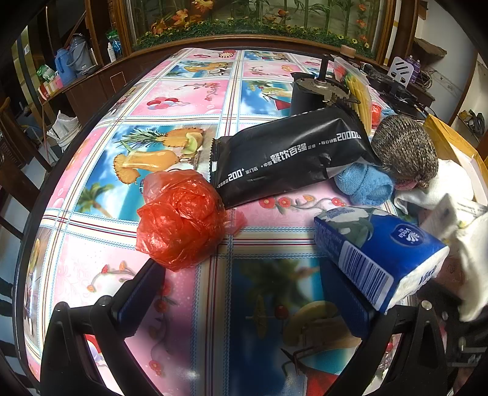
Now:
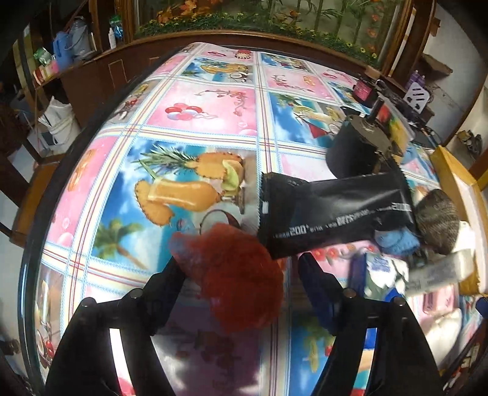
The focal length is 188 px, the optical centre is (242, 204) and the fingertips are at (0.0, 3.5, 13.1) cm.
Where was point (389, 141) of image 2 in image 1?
[347, 95]
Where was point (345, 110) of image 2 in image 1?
[296, 75]
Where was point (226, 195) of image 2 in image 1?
[184, 158]
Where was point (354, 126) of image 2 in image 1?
[302, 85]
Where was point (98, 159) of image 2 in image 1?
[90, 144]
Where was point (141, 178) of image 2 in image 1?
[119, 152]
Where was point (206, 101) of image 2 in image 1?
[183, 93]
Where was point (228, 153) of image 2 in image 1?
[193, 127]
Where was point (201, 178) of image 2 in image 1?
[166, 147]
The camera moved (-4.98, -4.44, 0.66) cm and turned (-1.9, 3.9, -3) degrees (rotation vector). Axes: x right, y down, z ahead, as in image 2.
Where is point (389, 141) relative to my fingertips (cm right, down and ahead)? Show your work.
Same point in image 1: (347, 95)
Lens distortion: too large to triangulate
Depth ≈ 14.0 cm
Right of the camera ≈ 15.1 cm
Down from the camera ≈ -6.5 cm
From the fingertips = (right, down, depth) - fingertips = (15.1, -6.5, 14.0) - (0.0, 3.5, 13.1) = (15.1, -10.0, 0.9) cm
Between the fingers? no
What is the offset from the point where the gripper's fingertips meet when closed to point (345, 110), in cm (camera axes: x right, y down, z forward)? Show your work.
Same point in image 1: (296, 75)
Lens distortion: too large to triangulate
Depth ≈ 15.2 cm
Right of the camera ≈ 10.5 cm
Down from the camera ≈ -9.7 cm
From the fingertips = (right, down, depth) - fingertips = (10.5, -9.7, 15.2) - (0.0, 3.5, 13.1) = (10.5, -13.2, 2.1) cm
Between the fingers? no
